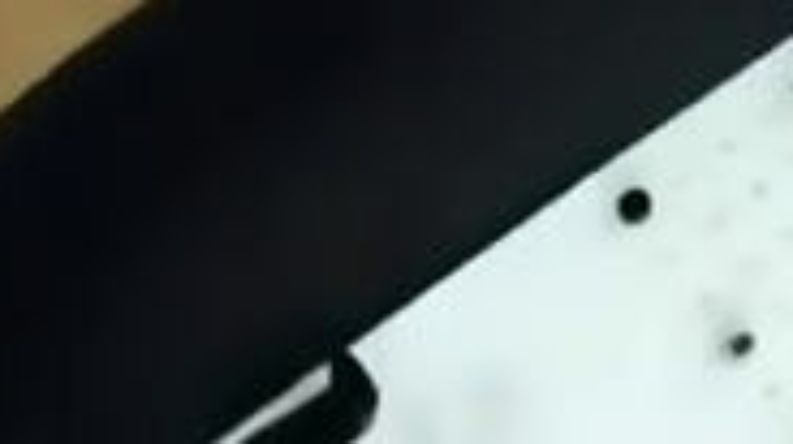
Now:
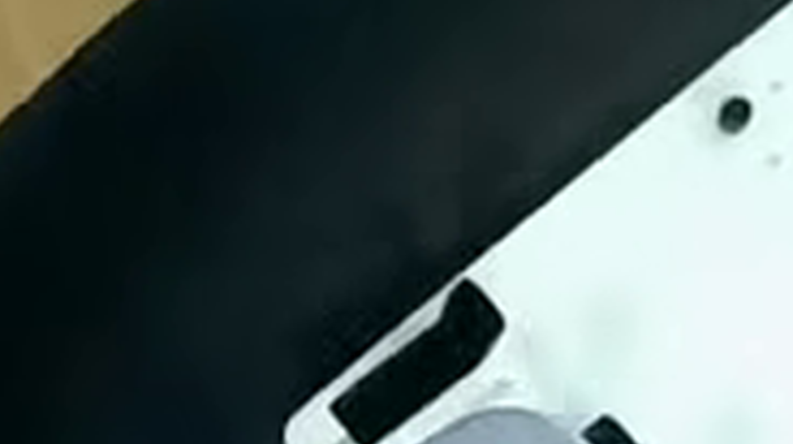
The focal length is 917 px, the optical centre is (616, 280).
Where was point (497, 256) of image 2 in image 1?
[391, 328]
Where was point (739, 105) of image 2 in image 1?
[638, 197]
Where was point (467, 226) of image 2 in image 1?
[367, 295]
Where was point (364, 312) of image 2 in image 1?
[265, 370]
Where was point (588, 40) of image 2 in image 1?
[502, 121]
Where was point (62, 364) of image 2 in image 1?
out of view
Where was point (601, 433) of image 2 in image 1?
out of view
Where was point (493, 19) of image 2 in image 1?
[414, 93]
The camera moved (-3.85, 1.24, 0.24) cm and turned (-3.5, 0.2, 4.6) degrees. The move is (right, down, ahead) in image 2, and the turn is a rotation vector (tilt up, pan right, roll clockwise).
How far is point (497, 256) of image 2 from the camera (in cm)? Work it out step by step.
In image 1: (391, 328)
Lens distortion: small
Corrected for the turn = (391, 328) rotated by (3.5, -0.2, -4.6) degrees = (390, 290)
Disparity in x = 390 - 497 = -107 px
Pixels from centre = 390 - 616 = -226 px
Depth = (focal length * move right - pixels from centre * move ahead) / disparity = (917 * (-3.85) - (-226) * 0.24) / (-107) = (-3530.45 - (-54.24)) / (-107) = -3476.21 / (-107) = 32.5 cm
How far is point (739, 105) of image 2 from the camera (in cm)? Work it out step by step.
In image 1: (638, 197)
Lens distortion: small
Corrected for the turn = (638, 197) rotated by (3.5, -0.2, -4.6) degrees = (626, 139)
Disparity in x = 626 - 739 = -113 px
Pixels from centre = 626 - 616 = 10 px
Depth = (focal length * move right - pixels from centre * move ahead) / disparity = (917 * (-3.85) - 10 * 0.24) / (-113) = (-3530.45 - 2.4) / (-113) = -3532.85 / (-113) = 31.3 cm
